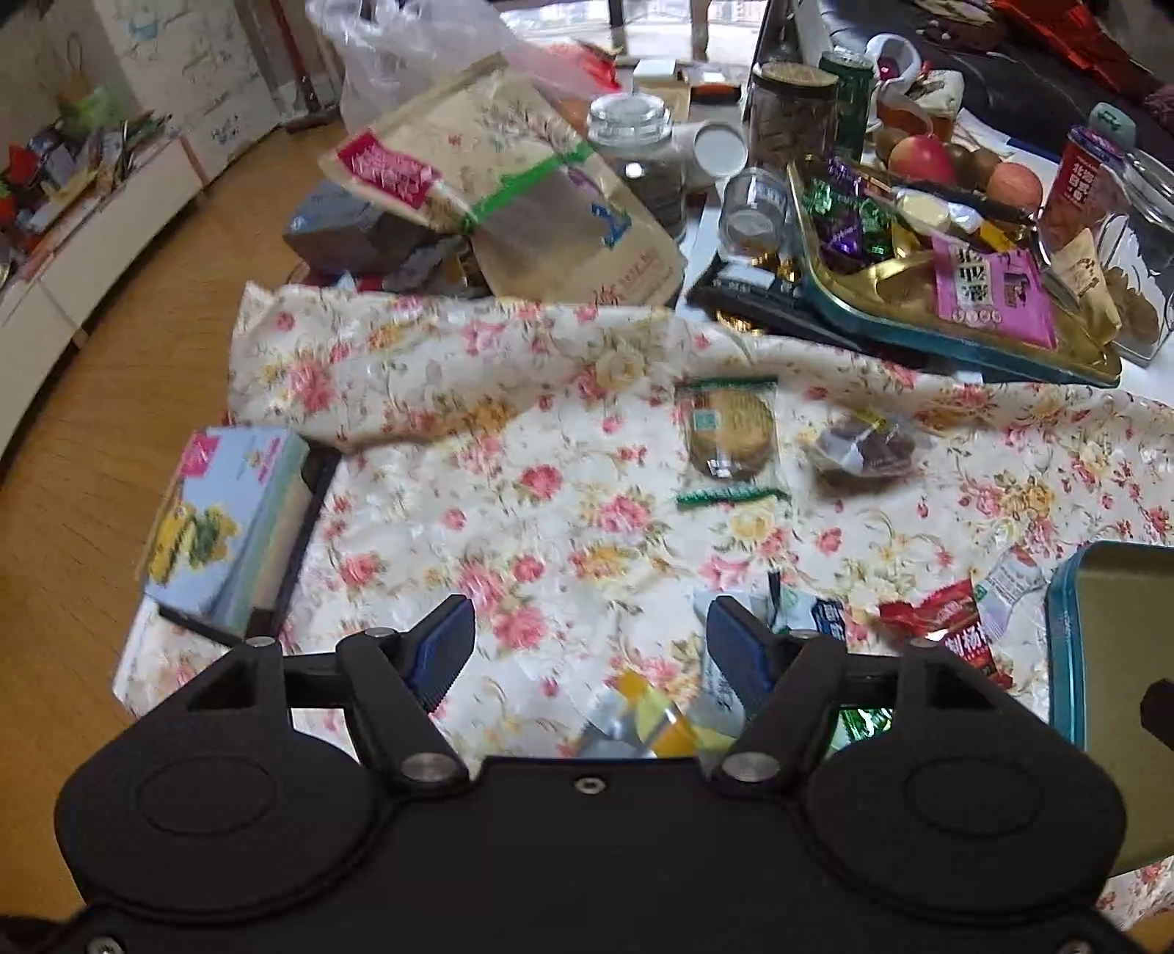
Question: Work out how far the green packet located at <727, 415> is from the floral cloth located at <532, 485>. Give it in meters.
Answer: 0.125 meters

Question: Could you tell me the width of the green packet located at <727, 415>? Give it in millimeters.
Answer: 55 millimeters

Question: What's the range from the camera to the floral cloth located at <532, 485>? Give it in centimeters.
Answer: 33.4 centimeters

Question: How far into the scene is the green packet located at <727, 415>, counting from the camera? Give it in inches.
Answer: 12.5 inches

